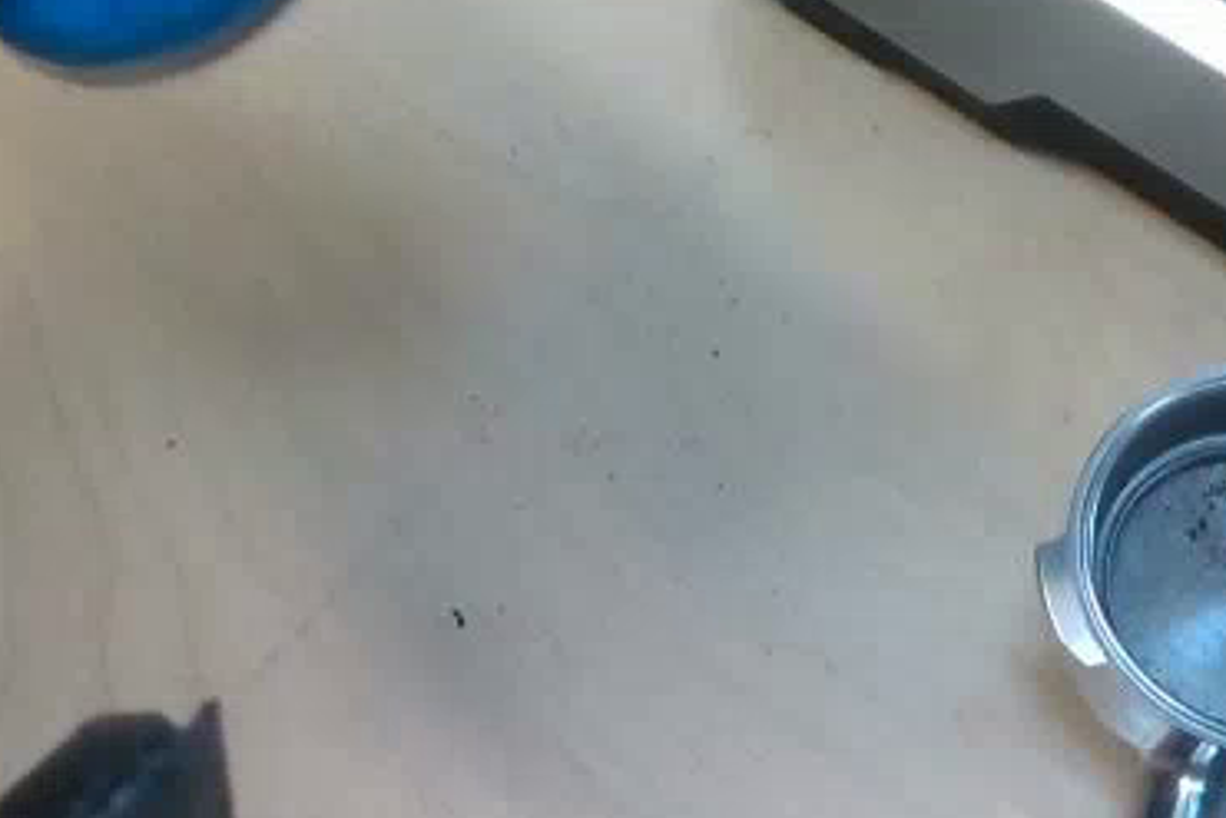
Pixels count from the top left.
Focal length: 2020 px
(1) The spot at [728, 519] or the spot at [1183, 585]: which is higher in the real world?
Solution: The spot at [1183, 585]
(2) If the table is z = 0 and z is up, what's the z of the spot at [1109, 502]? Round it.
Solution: 6 cm
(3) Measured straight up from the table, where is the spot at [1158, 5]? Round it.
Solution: 5 cm
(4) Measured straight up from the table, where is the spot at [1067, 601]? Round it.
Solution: 6 cm
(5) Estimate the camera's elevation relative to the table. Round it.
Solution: 34 cm
